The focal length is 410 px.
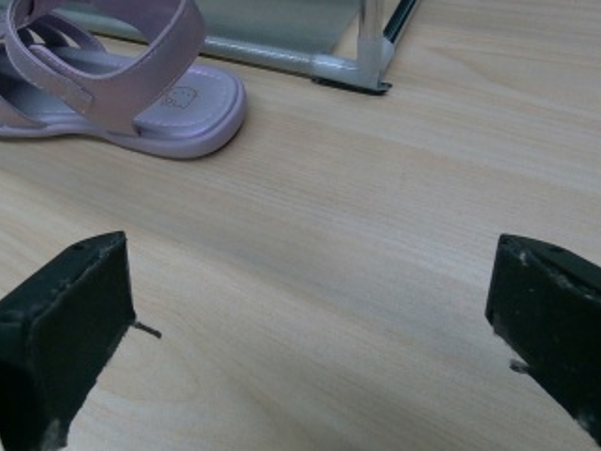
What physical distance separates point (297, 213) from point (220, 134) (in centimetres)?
5.1

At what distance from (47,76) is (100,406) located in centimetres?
12.3

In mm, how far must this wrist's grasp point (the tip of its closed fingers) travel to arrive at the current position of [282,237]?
50

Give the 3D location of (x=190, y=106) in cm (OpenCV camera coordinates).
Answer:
(-5.1, -5.5, 18.5)

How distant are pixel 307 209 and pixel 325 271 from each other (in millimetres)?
29

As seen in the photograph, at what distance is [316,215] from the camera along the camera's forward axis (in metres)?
0.17

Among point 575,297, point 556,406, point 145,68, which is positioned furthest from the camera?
point 145,68

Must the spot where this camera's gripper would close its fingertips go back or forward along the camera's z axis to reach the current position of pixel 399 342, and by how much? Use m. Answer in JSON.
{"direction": "forward", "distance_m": 0.025}

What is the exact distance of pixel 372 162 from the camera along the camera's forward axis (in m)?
0.18

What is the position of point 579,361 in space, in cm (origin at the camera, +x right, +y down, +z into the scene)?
(4.8, 2.4, 7.4)

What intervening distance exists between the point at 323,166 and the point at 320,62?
59mm

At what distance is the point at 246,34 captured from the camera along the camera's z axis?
0.761 feet

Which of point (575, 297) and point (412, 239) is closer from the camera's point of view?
point (575, 297)

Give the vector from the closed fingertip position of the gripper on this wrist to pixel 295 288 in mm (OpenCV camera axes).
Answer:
(-3, 17, 38)

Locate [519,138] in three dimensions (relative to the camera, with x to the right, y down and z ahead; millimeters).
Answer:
(93, -37, 181)

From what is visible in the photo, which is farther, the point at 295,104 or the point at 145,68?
the point at 295,104

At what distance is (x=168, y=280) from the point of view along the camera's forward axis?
0.16 m

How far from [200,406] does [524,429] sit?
0.320 feet

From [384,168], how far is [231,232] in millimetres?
70

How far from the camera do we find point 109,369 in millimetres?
138

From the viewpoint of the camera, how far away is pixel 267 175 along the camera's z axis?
0.590 ft

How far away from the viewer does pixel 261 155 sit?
0.611 feet

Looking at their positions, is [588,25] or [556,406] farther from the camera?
[588,25]

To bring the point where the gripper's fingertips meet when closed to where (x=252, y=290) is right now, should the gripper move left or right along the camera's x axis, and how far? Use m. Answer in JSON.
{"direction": "left", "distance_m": 0.019}

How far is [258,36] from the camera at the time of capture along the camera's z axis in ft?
0.76

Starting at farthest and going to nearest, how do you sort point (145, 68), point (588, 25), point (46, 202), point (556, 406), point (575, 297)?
point (588, 25), point (46, 202), point (145, 68), point (556, 406), point (575, 297)

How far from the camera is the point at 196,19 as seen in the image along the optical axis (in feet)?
0.52
